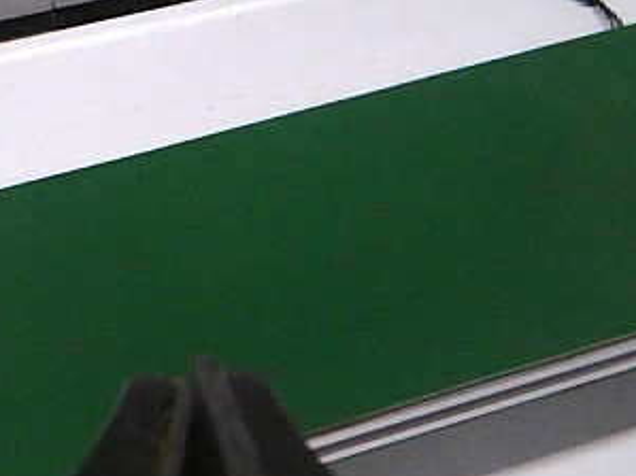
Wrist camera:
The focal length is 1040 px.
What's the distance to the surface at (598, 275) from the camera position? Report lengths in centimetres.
40.2 centimetres, roughly.

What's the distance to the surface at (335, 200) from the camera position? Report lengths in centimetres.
42.2 centimetres, roughly.

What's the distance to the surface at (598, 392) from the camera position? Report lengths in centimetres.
40.6 centimetres, roughly.

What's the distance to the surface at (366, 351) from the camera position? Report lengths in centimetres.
37.6 centimetres, roughly.

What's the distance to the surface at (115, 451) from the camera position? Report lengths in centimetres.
9.8 centimetres, roughly.

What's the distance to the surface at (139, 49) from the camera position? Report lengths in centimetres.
58.1 centimetres, roughly.

